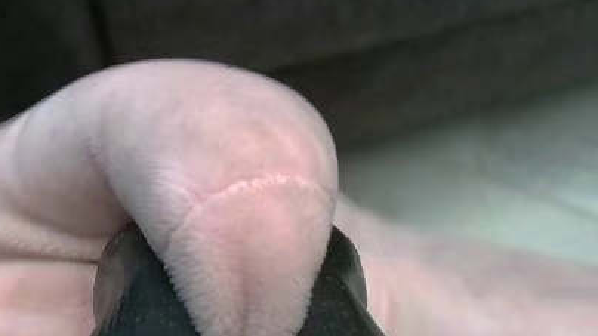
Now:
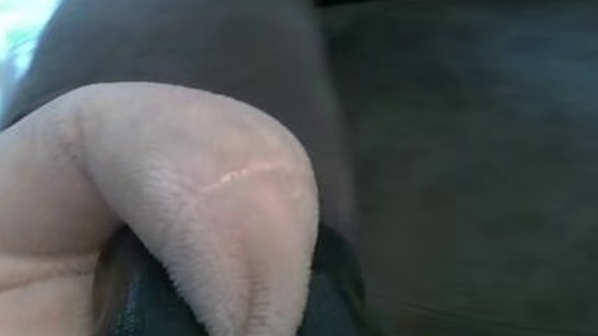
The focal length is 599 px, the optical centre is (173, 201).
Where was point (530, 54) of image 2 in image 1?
out of view
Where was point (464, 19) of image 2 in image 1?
out of view
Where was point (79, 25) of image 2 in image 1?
out of view
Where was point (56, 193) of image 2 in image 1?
moved
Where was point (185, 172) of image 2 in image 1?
moved
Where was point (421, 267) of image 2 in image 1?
out of view
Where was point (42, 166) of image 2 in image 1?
moved
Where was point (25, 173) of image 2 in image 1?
moved
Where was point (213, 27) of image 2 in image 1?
out of view
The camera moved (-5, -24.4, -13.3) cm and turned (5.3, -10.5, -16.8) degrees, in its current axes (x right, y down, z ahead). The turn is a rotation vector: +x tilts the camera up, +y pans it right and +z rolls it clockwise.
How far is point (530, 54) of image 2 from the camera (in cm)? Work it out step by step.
In image 1: out of view, so can't triangulate
Depth ≈ 71.0 cm
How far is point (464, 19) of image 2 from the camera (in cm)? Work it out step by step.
In image 1: out of view, so can't triangulate
Depth ≈ 77.4 cm
